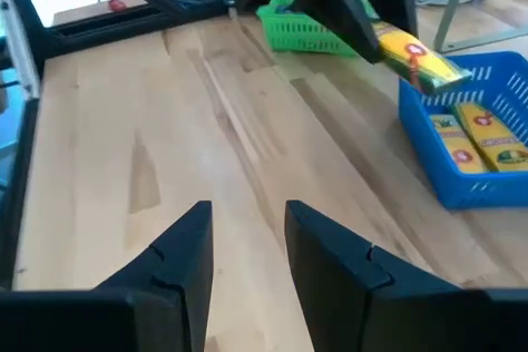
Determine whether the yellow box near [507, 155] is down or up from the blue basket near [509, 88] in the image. down
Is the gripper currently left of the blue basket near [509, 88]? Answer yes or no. yes
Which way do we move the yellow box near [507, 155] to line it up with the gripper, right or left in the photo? left
